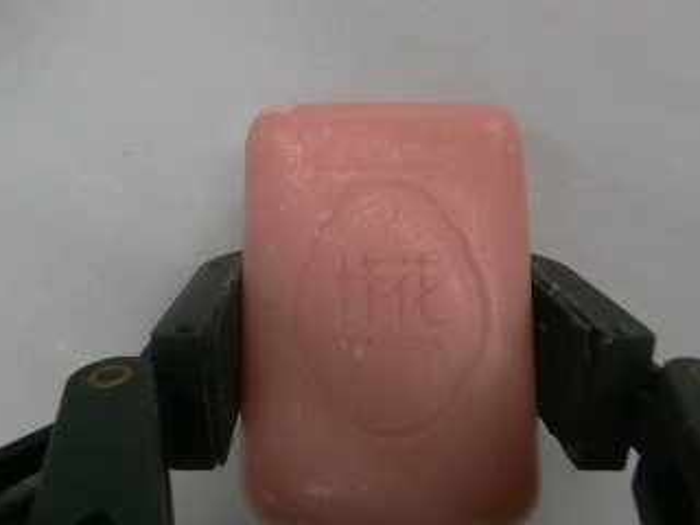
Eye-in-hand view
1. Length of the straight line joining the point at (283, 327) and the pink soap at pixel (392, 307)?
1.8 centimetres
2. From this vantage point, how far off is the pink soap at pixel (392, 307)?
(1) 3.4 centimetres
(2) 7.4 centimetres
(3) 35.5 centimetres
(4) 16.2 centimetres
(2)
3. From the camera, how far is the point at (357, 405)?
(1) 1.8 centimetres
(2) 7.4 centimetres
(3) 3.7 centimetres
(2)
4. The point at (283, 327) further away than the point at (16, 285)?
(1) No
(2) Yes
(1)
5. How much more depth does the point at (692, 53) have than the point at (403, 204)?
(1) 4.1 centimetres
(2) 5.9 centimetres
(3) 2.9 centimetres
(1)
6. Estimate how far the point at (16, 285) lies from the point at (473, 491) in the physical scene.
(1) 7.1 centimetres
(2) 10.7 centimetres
(2)
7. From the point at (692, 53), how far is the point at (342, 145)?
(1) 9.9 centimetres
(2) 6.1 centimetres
(1)
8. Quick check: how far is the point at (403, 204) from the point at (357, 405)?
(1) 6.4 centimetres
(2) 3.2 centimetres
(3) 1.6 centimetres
(2)
